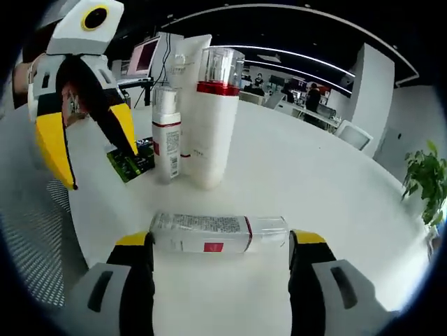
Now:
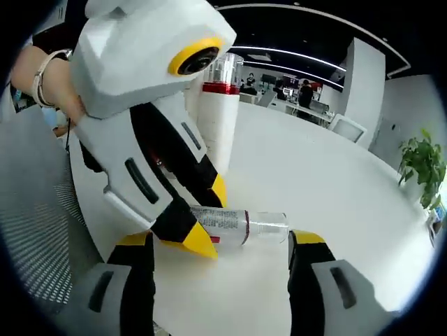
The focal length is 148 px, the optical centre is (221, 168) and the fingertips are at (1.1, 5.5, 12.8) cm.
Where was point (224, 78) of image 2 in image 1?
[221, 77]
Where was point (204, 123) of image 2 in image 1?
[199, 127]
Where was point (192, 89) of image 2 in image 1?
[185, 89]
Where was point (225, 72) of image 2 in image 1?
[223, 70]
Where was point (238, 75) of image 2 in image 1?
[238, 75]
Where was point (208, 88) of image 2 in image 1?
[203, 88]
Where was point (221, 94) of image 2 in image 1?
[217, 95]
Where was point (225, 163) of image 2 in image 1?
[221, 172]
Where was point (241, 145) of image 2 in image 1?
[242, 149]
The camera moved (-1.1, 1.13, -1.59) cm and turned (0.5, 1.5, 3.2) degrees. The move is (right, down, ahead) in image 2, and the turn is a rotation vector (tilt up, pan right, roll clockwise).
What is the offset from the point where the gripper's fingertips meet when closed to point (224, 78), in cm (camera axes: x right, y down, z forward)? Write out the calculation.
Match in image 1: (221, 77)
Lens distortion: noticeable, but triangulation still works here
With the camera's turn undone = (221, 77) rotated by (-0.5, -1.5, -3.2) degrees = (212, 79)
Parallax in x = 212 − 224 = -12 px
Pixels from centre = 212 − 221 = -9 px
Depth = (focal length × move right − pixels from centre × move ahead) / parallax = (148 × (-1.1) − (-9) × (-1.59)) / (-12) = (-162.8 − 14.31) / (-12) = -177.11 / (-12) = 14.8 cm
Right of the camera ≈ 0.4 cm
Down from the camera ≈ -10.3 cm
Offset = (right, down, depth) − fingertips = (0.4, -10.3, 14.8) − (1.1, 5.5, 12.8) = (-0.7, -15.8, 2.0) cm
Is that point where the fingertips would close? no
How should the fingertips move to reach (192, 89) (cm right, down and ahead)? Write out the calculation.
Match in image 1: (185, 89)
Lens distortion: too large to triangulate
Depth ≈ 16.0 cm
Right of the camera ≈ -3.5 cm
Down from the camera ≈ -9.6 cm
Offset = (right, down, depth) − fingertips = (-3.5, -9.6, 16.0) − (1.1, 5.5, 12.8) = (-4.6, -15.1, 3.2) cm
Is that point where the fingertips would close? no
